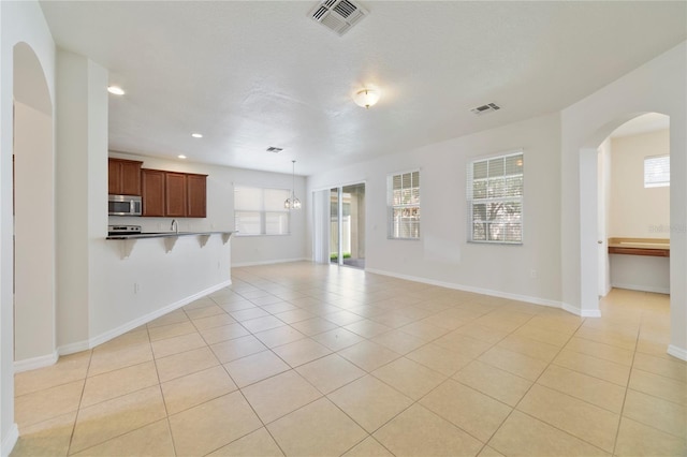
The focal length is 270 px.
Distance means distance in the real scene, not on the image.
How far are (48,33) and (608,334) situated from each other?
6.12 m

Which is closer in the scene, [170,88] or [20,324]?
[20,324]

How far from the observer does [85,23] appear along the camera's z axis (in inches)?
86.7

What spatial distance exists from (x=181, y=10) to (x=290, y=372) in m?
2.94

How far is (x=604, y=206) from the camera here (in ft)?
15.3

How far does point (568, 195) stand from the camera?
149 inches

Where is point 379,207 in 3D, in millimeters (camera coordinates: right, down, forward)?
(892, -519, 6691)

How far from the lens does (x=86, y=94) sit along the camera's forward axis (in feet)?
8.66

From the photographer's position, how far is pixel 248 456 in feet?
4.58

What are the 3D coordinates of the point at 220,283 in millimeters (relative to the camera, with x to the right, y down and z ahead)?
(-2383, 1072, 5230)

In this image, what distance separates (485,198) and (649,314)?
2567 millimetres

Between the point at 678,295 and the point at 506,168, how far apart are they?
2.61 metres

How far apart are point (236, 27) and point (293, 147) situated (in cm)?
348

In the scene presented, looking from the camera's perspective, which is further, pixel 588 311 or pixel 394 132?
pixel 394 132

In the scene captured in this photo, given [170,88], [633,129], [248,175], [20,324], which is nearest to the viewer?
[20,324]

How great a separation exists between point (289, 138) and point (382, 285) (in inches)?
133

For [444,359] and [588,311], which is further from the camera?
[588,311]

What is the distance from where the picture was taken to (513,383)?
2066 mm

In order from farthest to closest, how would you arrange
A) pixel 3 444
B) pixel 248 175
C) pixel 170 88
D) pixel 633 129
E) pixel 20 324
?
pixel 248 175 > pixel 633 129 > pixel 170 88 > pixel 20 324 > pixel 3 444

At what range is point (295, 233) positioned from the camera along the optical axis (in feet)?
29.7

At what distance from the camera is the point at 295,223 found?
29.7ft

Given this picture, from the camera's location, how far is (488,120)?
422 centimetres

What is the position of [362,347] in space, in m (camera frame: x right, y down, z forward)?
(0.19, 1.18, 2.68)
